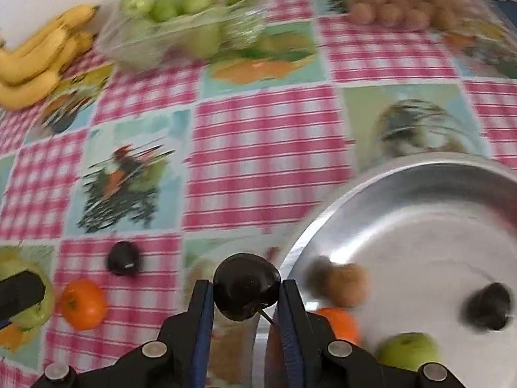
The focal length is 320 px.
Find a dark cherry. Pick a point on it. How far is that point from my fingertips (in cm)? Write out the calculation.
Where the fingertips would meet: pixel (244, 295), depth ~ 12.9 cm
Dark cherry: pixel (244, 285), depth ~ 11.3 cm
Forward = object depth - fingertip depth = 11.3 - 12.9 = -1.6 cm
Right of the fingertips ~ 0.0 cm
Down from the fingertips ~ -0.8 cm
Distance = sqrt(forward**2 + right**2 + down**2) = sqrt((-1.6)**2 + 0.0**2 + (-0.8)**2) = 1.8 cm
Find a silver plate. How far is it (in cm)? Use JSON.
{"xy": [438, 226], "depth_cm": 17.6}
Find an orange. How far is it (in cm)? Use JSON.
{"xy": [82, 301], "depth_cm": 18.8}
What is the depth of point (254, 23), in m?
0.255
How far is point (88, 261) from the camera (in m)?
0.231
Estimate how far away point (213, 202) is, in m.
0.226
